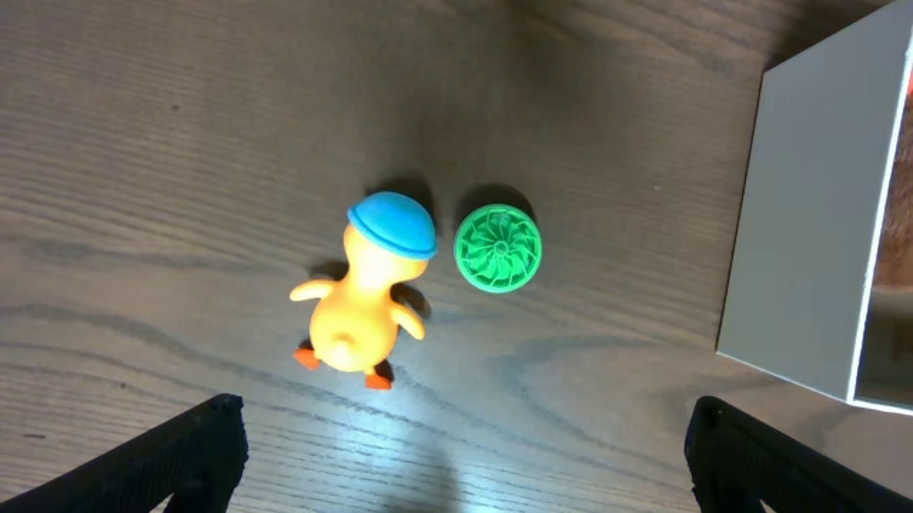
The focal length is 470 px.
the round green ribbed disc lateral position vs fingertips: 2.4 centimeters to the right
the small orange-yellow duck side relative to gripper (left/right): Left
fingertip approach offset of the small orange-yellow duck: 14.2 centimeters
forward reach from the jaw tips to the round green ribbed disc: 17.5 centimeters
